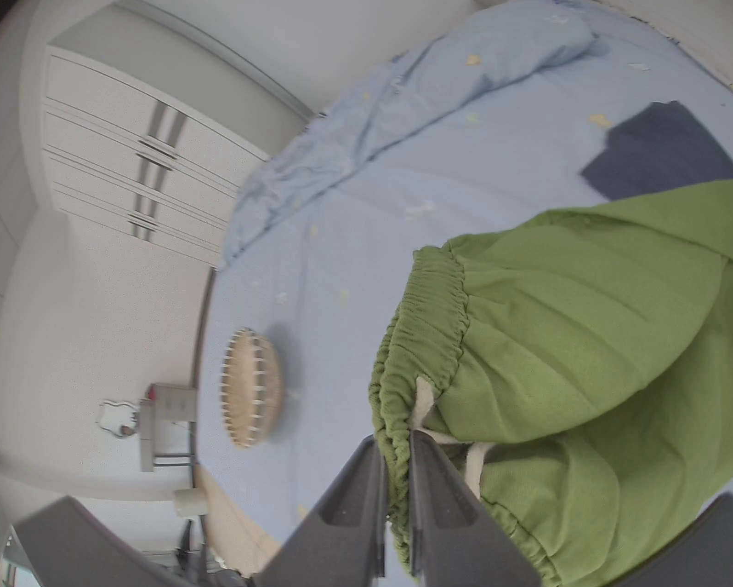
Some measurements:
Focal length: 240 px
What distance is point column 564, row 198 from the camera at? 23.0 cm
Say how far point column 307, row 364 is from point column 564, row 198. 50.2 cm
Please determine how far apart point column 317, row 100 and point column 298, row 219 are. 116.5 cm
What is the distance between the camera and point column 317, row 100? 127.0 cm
What's the distance between point column 349, row 440 and point column 396, row 196? 43.2 cm
What's the range from the camera to point column 307, row 364? 45.5 cm
I'd like the distance from the camera to point column 298, row 219. 67.1 cm
